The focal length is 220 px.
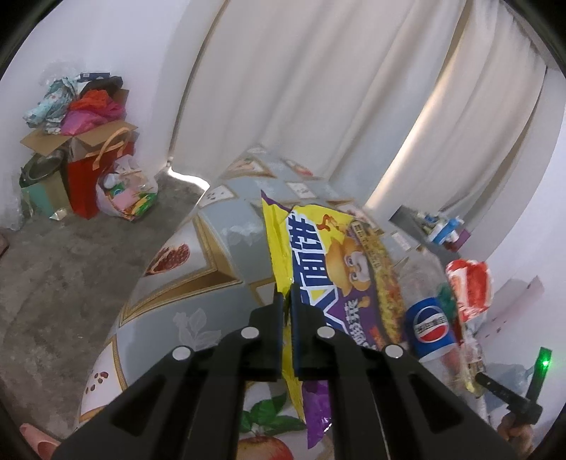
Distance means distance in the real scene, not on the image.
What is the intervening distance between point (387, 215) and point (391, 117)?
530 mm

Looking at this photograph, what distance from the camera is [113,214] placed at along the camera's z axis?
677 millimetres

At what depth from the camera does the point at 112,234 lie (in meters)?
0.65

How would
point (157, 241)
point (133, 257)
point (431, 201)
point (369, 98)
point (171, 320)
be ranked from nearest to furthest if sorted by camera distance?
point (171, 320) < point (133, 257) < point (157, 241) < point (369, 98) < point (431, 201)

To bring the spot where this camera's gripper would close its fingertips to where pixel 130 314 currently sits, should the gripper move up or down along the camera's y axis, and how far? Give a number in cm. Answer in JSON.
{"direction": "down", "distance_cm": 3.0}

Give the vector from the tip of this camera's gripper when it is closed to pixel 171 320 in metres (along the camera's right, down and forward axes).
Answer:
(-0.094, 0.032, 0.024)

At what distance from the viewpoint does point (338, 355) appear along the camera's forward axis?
0.06m

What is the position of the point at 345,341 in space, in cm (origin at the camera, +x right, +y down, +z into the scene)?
(2.2, 3.6, 6.9)

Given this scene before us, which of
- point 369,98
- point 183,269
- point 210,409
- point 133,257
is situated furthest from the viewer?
point 369,98

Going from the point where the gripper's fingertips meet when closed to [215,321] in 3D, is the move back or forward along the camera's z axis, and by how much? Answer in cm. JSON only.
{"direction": "forward", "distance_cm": 4.3}

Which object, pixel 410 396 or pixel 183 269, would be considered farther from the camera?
pixel 183 269

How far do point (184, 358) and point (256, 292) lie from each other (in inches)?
6.26

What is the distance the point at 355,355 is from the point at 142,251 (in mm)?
831

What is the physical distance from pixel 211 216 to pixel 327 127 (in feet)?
2.96

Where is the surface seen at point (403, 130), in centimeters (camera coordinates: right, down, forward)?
(58.6, -54.0, 85.1)

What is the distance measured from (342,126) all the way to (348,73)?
28.0cm

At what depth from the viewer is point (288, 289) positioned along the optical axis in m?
0.11

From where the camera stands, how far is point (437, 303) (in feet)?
0.78

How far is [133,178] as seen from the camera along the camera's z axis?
2.399 feet

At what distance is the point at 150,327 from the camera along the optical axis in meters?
0.14

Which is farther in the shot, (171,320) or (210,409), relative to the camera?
(171,320)

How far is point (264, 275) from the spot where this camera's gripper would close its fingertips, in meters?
0.11

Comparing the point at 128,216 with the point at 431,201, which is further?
the point at 431,201

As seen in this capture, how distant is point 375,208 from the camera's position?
1.09 m

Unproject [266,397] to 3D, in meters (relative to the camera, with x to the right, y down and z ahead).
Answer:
(-0.014, 0.128, 0.144)

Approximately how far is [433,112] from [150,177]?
4.539ft

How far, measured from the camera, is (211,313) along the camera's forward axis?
0.18 meters
